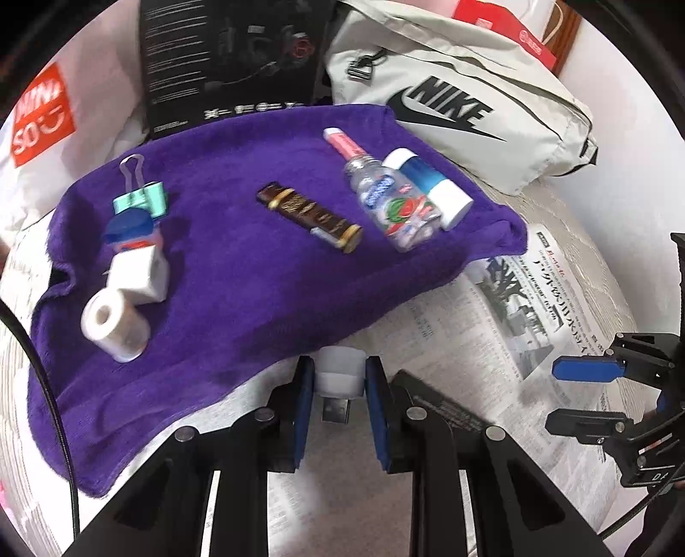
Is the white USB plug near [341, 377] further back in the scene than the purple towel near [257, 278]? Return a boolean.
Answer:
False
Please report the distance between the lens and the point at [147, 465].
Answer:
~4.7 cm
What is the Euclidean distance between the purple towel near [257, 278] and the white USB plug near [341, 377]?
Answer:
~7.9 cm
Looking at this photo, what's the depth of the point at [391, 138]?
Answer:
~23.8 cm
